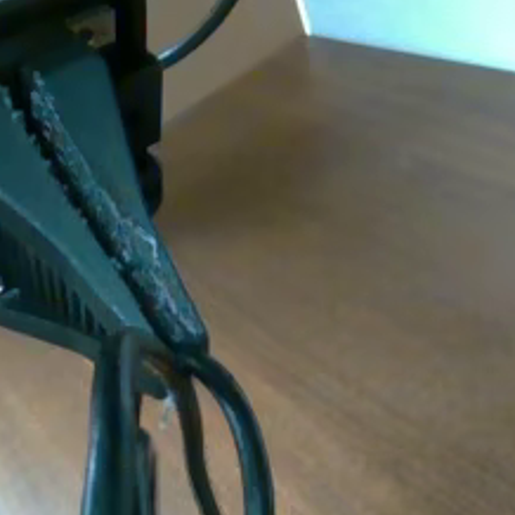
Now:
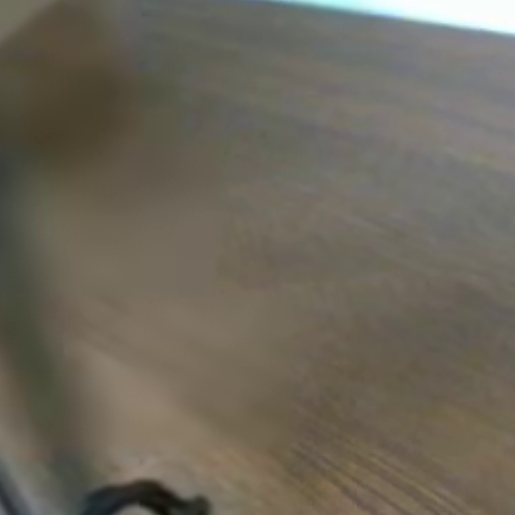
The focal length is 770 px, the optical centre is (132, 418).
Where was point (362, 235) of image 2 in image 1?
out of view
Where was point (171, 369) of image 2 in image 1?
[362, 426]
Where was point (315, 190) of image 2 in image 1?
out of view
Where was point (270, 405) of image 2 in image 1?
[467, 475]
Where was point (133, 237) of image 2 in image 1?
[332, 291]
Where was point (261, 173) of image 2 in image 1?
[474, 241]
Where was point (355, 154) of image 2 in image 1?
out of view
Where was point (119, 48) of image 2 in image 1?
[332, 108]
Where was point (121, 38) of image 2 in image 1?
[335, 99]
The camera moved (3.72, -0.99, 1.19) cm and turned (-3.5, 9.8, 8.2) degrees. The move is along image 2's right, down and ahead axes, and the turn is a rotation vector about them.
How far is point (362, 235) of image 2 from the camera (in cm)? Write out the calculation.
Match in image 1: out of view, so can't triangulate
Depth by eye ≈ 55.7 cm
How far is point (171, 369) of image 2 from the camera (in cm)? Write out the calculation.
Match in image 1: (362, 426)
Lens distortion: small
With the camera's turn undone = (362, 426) rotated by (3.5, -9.8, -8.2) degrees = (221, 357)
Parallax in x = 221 - 171 = 50 px
Pixels from centre = 221 - 132 = 89 px
Depth = (focal length × move right - pixels from centre × move ahead) / parallax = (770 × 3.72 - 89 × 1.19) / 50 = (2864.4 - 105.91) / 50 = 2758.49 / 50 = 55.2 cm
